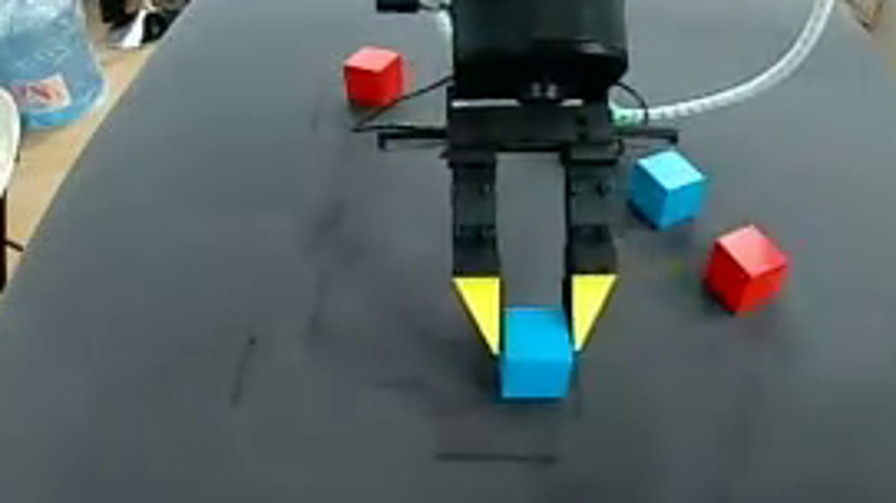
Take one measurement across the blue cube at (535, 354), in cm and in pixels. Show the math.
True size: about 4.1 cm
Edge pixels: (535, 309), (535, 398)
Size in the image = 398 - 309 = 89 px
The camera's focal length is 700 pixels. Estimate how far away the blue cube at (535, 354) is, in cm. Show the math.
Distance = focal length * true size / size in the image = 700 * 4.1 / 89 = 32.2 cm
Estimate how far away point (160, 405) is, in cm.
33.0
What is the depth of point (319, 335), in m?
0.354
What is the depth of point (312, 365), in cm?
34.3
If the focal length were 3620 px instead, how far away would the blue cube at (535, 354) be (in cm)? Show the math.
Distance = focal length * true size / size in the image = 3620 * 4.1 / 89 = 166.8 cm
